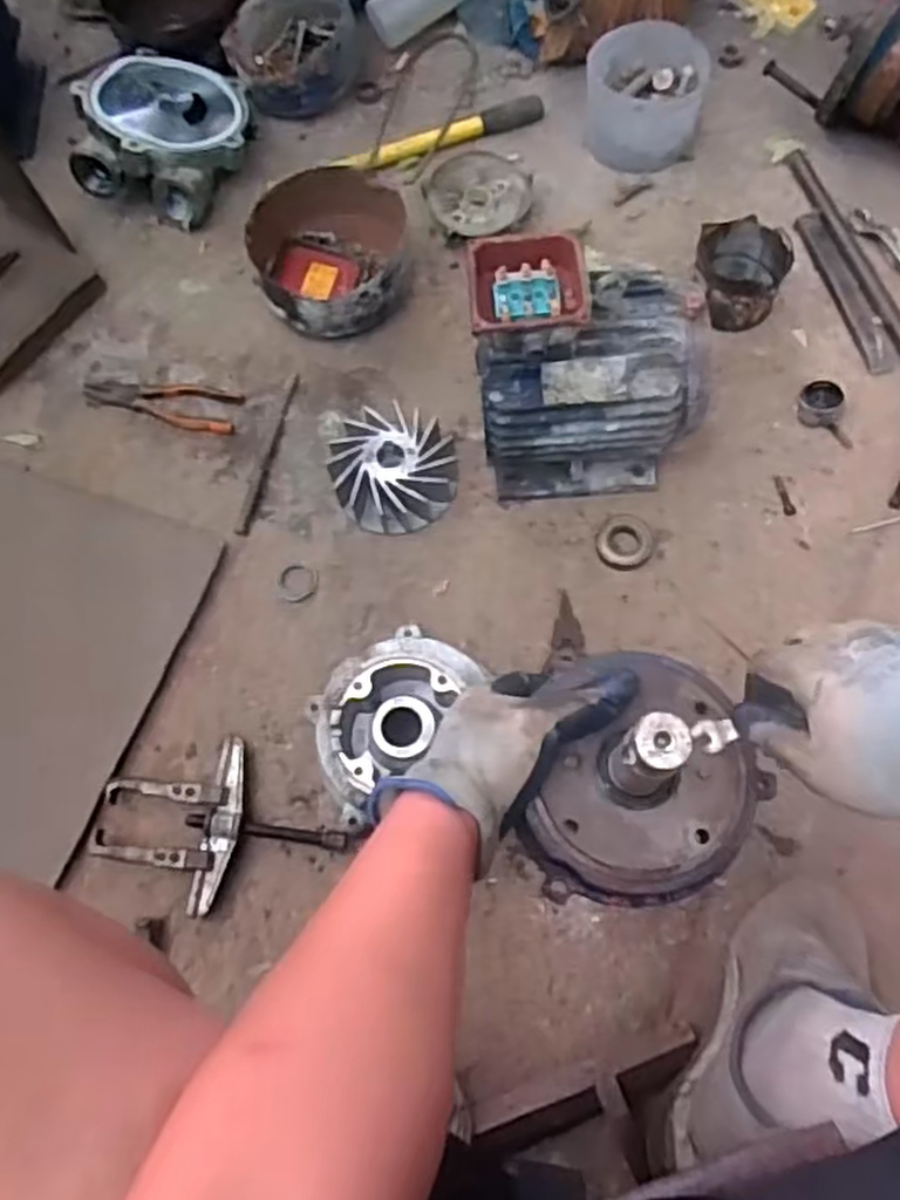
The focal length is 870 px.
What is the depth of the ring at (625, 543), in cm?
91.1
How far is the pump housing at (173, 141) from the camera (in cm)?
110.8
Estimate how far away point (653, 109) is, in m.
1.046
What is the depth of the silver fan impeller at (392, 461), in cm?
93.8
